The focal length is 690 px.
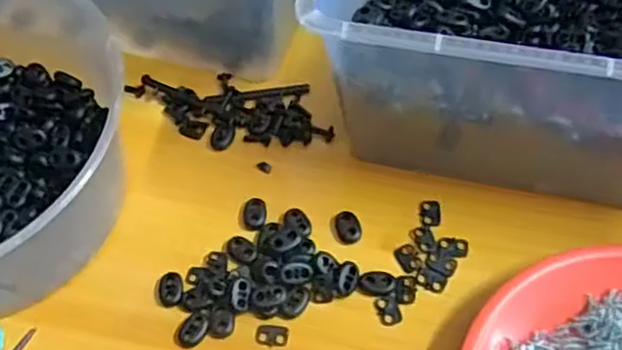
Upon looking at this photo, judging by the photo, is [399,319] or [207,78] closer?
[399,319]

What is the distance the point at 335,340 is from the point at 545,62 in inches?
7.53

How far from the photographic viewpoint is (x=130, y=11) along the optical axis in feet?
1.779

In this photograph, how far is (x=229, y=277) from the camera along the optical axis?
1.352ft

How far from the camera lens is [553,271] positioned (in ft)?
1.282

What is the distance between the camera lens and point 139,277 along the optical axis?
41.9 centimetres

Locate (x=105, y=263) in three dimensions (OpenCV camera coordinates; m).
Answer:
(-0.130, 0.056, 0.426)

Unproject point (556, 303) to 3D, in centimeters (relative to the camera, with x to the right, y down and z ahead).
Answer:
(14.0, 7.3, 39.4)

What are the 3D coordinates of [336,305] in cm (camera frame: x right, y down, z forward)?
(1.5, 7.8, 40.7)

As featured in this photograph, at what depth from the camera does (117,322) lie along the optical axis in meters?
0.403

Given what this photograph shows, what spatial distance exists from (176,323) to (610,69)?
26.9 centimetres

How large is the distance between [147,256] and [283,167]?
0.107 meters

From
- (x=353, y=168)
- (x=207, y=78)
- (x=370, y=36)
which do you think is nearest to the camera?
(x=370, y=36)

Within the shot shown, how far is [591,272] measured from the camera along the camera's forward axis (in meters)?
0.398

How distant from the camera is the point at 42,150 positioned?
45.0cm

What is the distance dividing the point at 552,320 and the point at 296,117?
0.694 ft

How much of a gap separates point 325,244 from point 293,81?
0.138m

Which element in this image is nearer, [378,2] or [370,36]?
[370,36]

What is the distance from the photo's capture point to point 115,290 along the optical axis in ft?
1.361

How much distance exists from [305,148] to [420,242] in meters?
0.103

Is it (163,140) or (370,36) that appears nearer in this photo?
(370,36)

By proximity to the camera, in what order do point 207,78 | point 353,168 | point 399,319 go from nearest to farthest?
point 399,319, point 353,168, point 207,78

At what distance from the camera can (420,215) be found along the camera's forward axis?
0.439 meters
